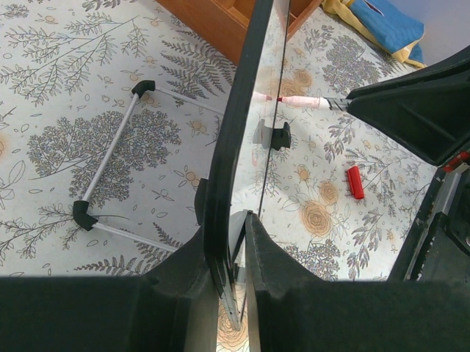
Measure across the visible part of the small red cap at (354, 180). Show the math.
True span ≈ 4.2 cm
Endpoints: (351, 166), (358, 199)
Apparent span = sqrt((358 - 351)^2 + (199 - 166)^2) = 34 px
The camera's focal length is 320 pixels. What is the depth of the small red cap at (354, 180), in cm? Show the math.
Depth = focal length * true span / apparent span = 320 * 4.2 / 34 = 39.5 cm
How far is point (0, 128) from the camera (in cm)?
24.6
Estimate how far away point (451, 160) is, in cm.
23.3
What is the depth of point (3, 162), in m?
0.238
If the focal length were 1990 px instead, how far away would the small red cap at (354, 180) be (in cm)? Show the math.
Depth = focal length * true span / apparent span = 1990 * 4.2 / 34 = 245.8 cm
